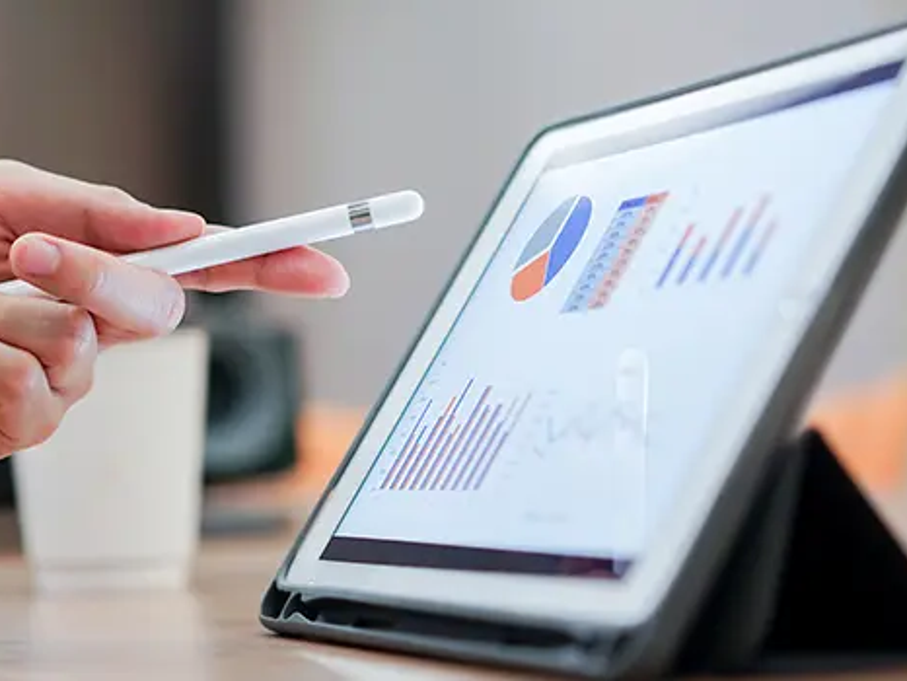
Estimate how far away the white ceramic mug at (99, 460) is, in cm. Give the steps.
Edge pixels: (117, 344), (117, 591)
Real size ≈ 14.5 cm
Size in the image = 591 - 344 = 247 px
Focal length ≈ 1840 px
Depth = focal length * real size / size in the image = 1840 * 14.5 / 247 = 108.0 cm
